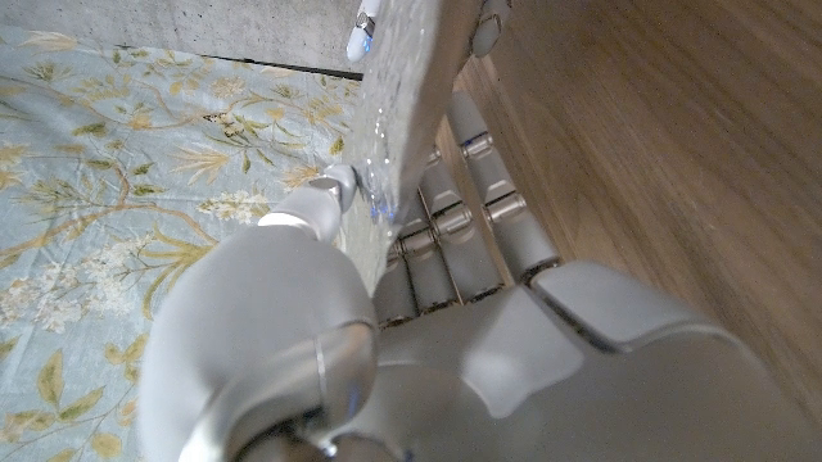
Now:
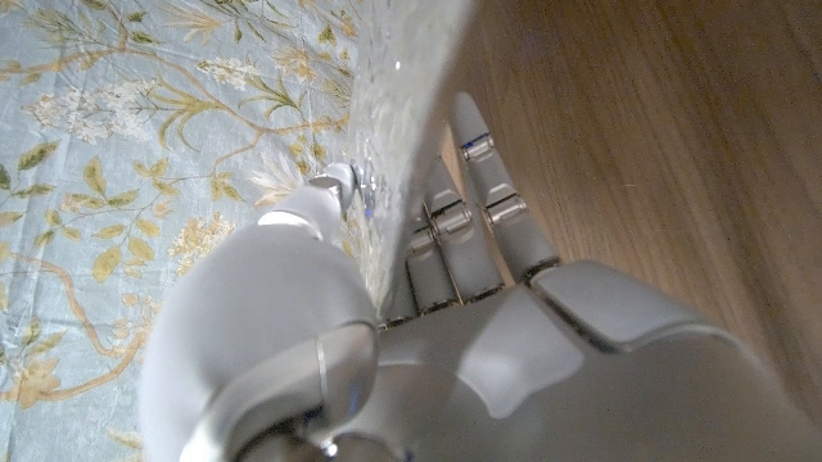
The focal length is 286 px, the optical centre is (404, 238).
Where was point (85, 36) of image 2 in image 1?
[82, 200]
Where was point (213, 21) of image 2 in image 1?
[222, 155]
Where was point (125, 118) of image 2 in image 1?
[107, 289]
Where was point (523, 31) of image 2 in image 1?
[590, 142]
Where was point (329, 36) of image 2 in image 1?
[341, 147]
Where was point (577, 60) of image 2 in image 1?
[715, 190]
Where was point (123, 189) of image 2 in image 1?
[86, 389]
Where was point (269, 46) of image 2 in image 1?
[278, 170]
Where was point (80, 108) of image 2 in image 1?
[56, 287]
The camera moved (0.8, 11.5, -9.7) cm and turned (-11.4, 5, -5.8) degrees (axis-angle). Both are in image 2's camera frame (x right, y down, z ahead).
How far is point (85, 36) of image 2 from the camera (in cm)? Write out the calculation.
Match in image 1: (82, 200)
Lens distortion: small, but non-square pixels can throw off triangulation
Depth: about 45.8 cm
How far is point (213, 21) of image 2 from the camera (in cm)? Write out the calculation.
Match in image 1: (222, 155)
Lens distortion: small, but non-square pixels can throw off triangulation
Depth: about 58.9 cm
